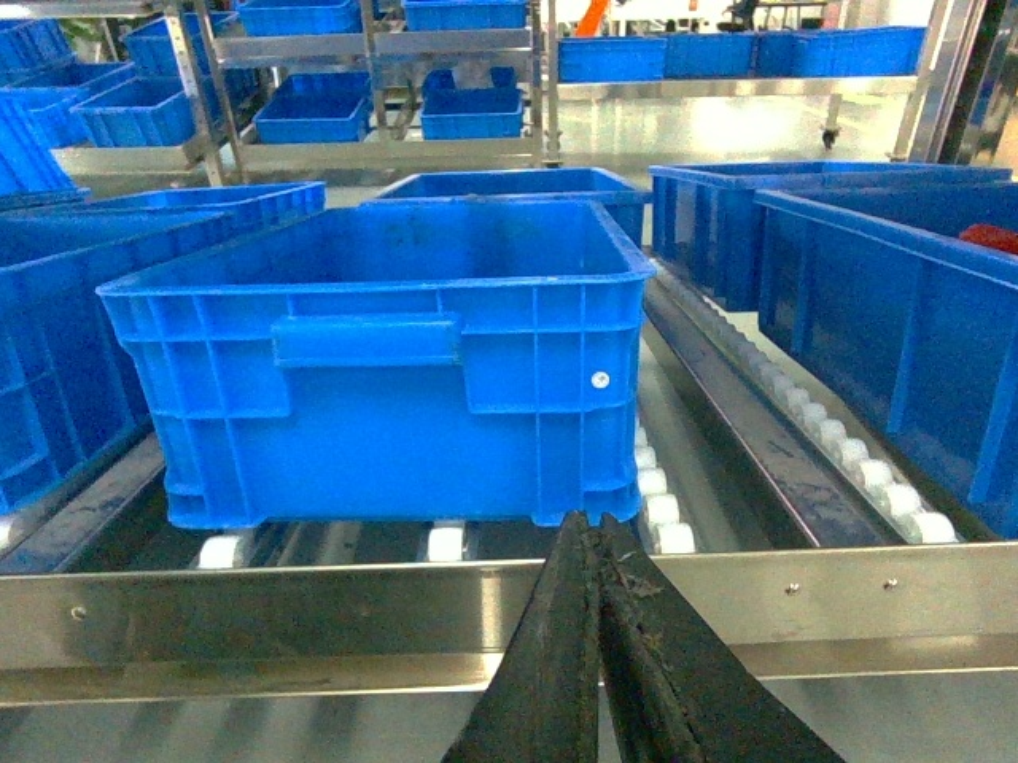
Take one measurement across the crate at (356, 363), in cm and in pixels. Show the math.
Actual span ≈ 29.5 cm
Edges: (138, 366), (637, 361)
Apparent span = √((637 − 138)² + (366 − 361)²) = 499 px
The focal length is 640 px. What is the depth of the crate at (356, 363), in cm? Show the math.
Depth = focal length × actual span / apparent span = 640 × 29.5 / 499 = 37.8 cm
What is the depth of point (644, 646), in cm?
7.0
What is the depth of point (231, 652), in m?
0.37
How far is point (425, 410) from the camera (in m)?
0.38
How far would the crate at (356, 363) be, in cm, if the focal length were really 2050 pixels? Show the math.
Depth = focal length × actual span / apparent span = 2050 × 29.5 / 499 = 121.2 cm
